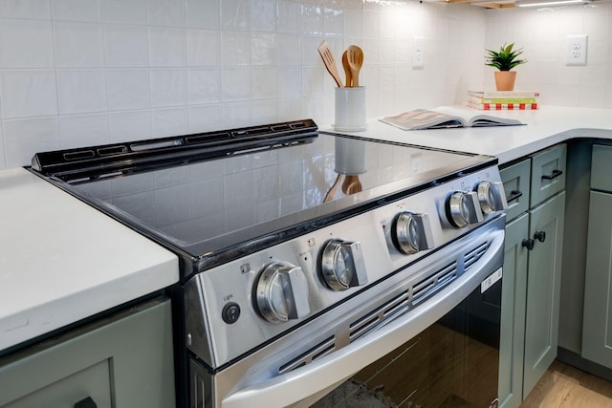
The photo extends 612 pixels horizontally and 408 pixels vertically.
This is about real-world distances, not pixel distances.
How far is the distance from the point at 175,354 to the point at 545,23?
2.18m

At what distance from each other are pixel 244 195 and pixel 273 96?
0.67 m

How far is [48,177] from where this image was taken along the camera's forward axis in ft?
3.31

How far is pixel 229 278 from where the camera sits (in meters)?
0.64

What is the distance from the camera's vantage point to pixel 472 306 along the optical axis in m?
1.17

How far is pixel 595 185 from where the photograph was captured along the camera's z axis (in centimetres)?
167

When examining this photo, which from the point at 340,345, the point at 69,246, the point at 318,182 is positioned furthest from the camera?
the point at 318,182

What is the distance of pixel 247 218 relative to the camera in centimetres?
78

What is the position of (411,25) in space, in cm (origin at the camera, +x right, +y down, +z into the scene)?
(39, -66, 198)

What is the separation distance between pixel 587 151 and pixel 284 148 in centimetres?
98

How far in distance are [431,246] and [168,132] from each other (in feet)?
2.34

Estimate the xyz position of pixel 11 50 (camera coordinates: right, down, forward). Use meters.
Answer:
(-0.56, -0.29, 1.03)

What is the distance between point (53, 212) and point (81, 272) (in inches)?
10.1

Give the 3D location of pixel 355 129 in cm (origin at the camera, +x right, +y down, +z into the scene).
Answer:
(15, -22, 160)

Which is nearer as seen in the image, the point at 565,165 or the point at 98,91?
the point at 98,91

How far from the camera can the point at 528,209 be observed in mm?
1496

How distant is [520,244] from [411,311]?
69 centimetres

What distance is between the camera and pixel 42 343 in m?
0.55

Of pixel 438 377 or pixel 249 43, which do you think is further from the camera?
pixel 249 43

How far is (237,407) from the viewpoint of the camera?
656 mm

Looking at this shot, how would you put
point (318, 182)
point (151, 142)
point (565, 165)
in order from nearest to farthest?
1. point (318, 182)
2. point (151, 142)
3. point (565, 165)

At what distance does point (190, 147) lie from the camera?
4.24 ft

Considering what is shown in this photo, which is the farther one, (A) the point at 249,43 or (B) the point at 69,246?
(A) the point at 249,43
